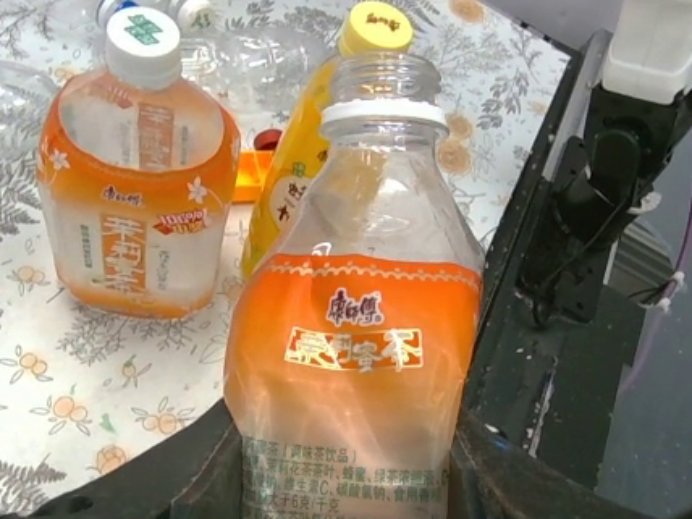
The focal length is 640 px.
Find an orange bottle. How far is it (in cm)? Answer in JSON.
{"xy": [139, 146], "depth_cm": 28.4}
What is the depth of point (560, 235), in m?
0.547
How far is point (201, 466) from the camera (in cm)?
9.0
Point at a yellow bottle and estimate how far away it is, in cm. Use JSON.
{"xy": [375, 25], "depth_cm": 27.4}
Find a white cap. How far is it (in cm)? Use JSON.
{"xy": [143, 36], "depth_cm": 25.7}
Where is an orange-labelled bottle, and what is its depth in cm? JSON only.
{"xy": [354, 322], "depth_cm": 10.9}
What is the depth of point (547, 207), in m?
0.562
